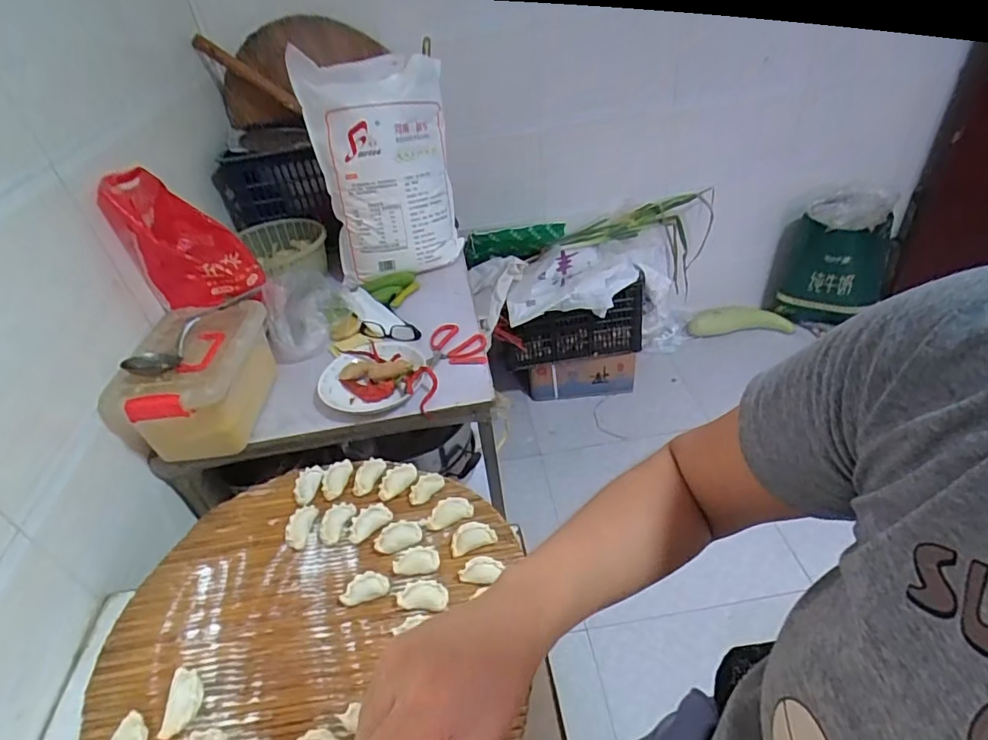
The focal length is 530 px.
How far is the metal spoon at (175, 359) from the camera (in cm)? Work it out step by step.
Opposite edges: (128, 372), (262, 286)
Physical span across the view ≈ 28.8 cm
Apparent span = √((262 − 128)² + (372 − 286)²) = 159 px
Distance = focal length × physical span / apparent span = 530 × 28.8 / 159 = 96.0 cm
